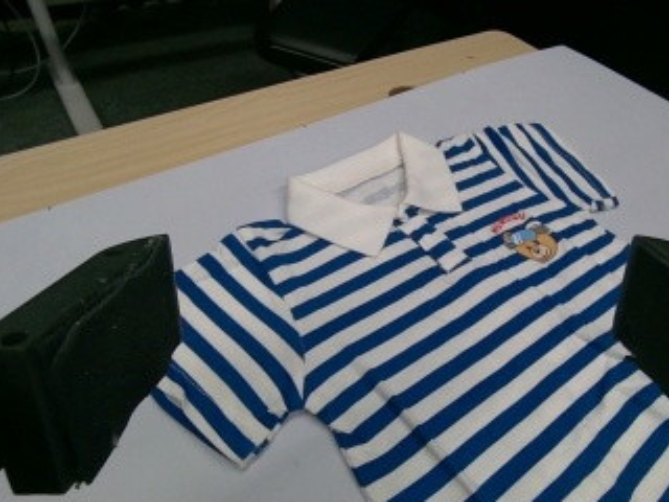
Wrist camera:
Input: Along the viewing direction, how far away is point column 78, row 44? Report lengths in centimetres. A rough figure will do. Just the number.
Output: 165
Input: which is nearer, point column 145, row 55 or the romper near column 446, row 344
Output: romper near column 446, row 344
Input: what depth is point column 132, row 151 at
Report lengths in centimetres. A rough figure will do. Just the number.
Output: 39
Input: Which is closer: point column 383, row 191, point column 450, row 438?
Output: point column 450, row 438
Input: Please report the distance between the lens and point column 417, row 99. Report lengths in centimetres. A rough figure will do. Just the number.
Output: 43
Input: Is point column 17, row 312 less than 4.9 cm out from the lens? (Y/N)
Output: N
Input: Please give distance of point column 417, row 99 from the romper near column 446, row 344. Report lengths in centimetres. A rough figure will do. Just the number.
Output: 27
